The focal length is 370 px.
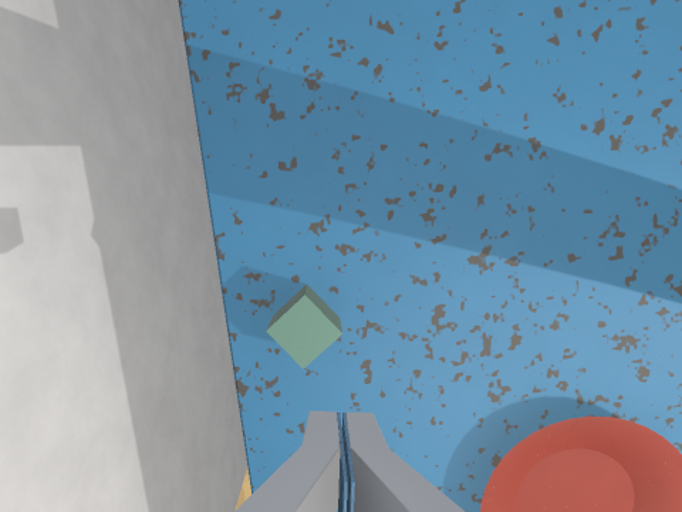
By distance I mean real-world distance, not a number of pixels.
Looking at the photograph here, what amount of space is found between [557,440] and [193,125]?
740 mm

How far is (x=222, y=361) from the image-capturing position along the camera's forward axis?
73.1 centimetres

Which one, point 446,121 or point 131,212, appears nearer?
point 446,121

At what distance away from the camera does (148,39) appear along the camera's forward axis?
0.540 m

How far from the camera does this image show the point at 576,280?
26.7 centimetres

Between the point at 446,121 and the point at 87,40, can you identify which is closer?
the point at 446,121

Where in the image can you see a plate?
(593,471)

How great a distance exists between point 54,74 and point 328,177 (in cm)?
29.4

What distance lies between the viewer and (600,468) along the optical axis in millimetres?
281

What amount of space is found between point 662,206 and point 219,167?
29.3 centimetres

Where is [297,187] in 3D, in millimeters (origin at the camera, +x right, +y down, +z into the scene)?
(-30, -47, 248)

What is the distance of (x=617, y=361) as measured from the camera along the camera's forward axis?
276 millimetres

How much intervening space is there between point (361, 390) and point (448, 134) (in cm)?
18.6

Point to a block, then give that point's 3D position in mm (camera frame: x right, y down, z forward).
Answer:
(304, 326), at (-23, 43, 225)

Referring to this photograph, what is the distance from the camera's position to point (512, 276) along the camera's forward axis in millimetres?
264

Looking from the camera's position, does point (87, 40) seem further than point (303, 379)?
Yes

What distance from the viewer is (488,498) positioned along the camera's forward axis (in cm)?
26.6

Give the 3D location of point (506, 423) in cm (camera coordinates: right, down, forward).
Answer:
(11.7, 11.9, 27.8)

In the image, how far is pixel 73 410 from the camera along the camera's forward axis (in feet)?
0.978
